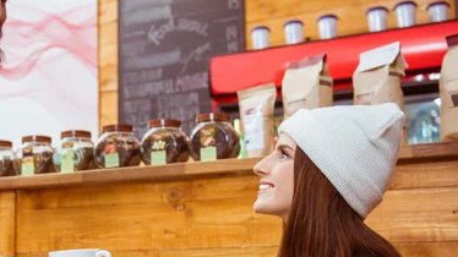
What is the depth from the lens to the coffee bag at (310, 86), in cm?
212.3
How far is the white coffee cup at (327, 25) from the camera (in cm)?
351.2
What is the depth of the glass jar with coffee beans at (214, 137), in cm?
219.5
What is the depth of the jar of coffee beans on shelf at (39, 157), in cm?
246.7
